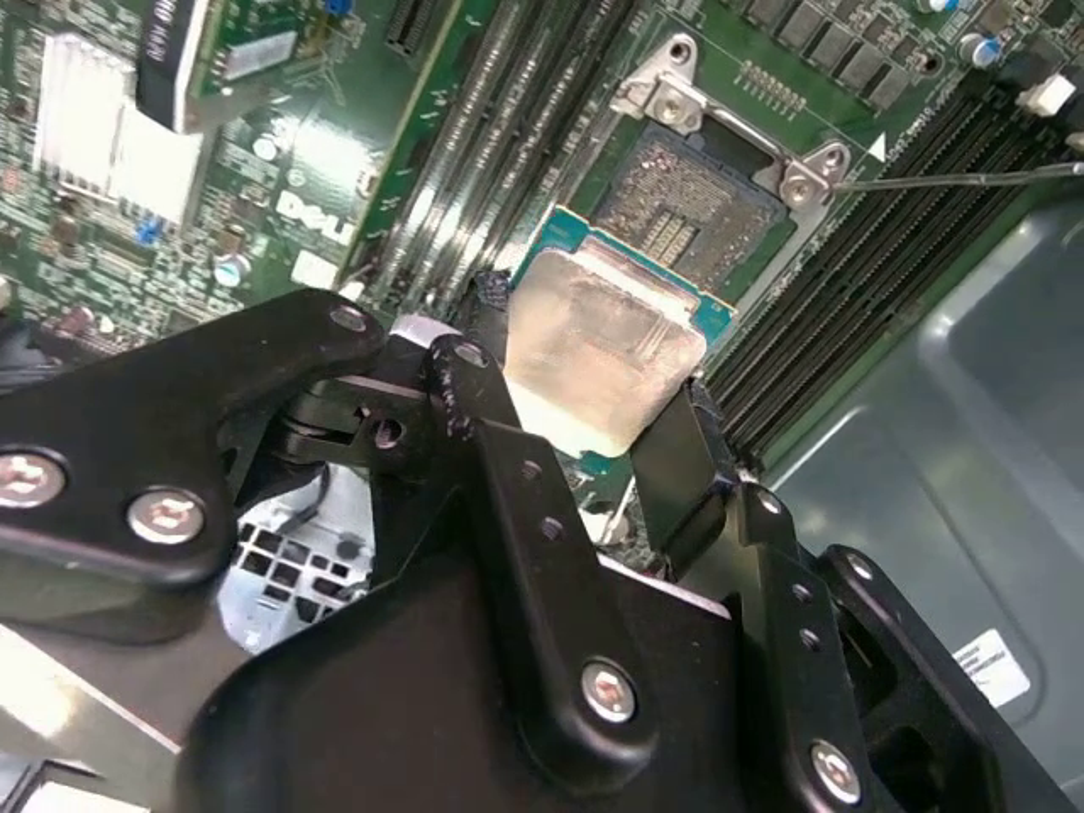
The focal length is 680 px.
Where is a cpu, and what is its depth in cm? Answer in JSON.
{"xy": [613, 324], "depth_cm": 13.8}
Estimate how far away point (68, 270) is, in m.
0.23
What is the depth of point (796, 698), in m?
0.07
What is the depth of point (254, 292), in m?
0.23
